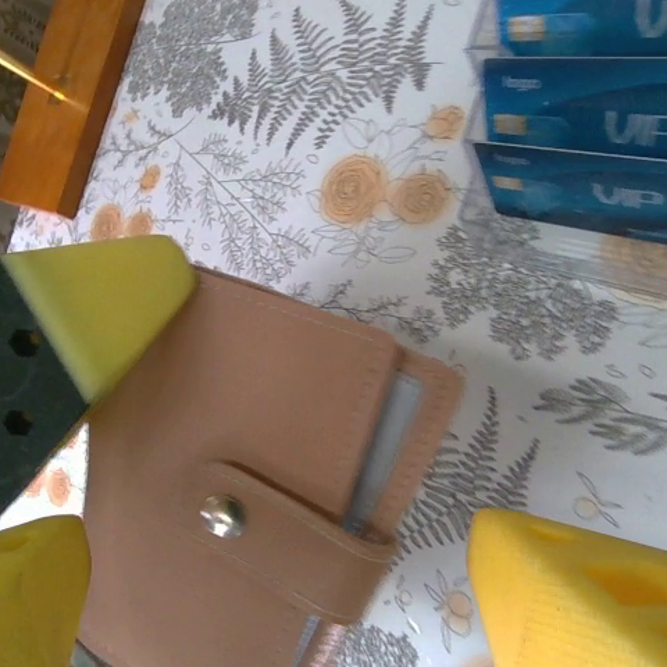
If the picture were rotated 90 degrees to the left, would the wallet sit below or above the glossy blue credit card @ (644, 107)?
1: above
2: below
2: below
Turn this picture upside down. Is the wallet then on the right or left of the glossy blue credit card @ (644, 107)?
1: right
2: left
1: right
